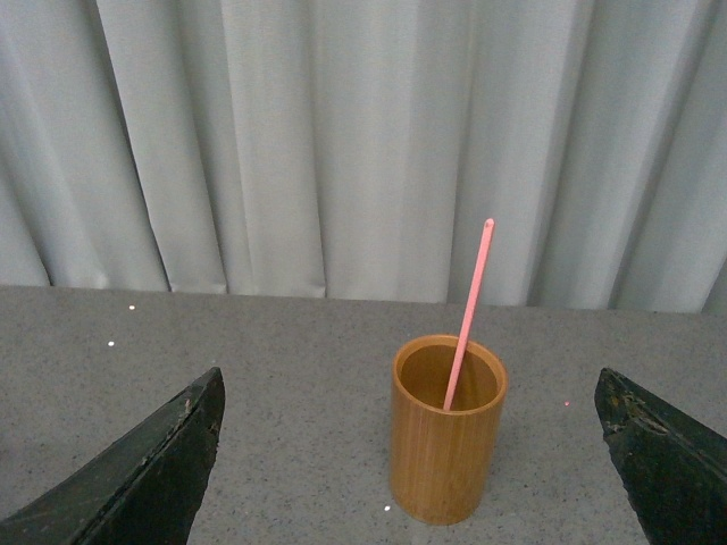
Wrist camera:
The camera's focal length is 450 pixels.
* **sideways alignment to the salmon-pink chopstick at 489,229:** 85 millimeters to the right
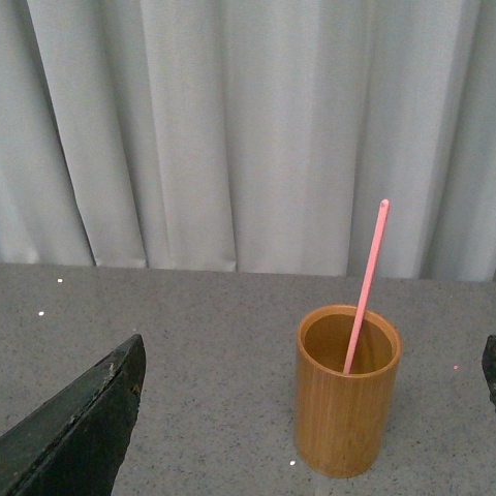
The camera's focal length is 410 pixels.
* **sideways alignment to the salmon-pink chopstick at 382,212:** 82 millimeters to the right
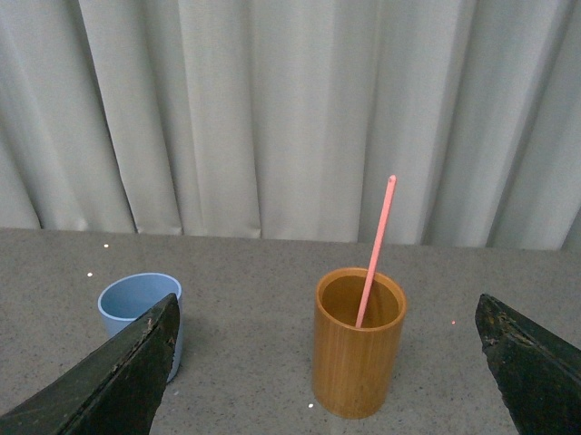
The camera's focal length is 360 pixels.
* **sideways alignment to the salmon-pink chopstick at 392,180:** 87 millimeters to the right
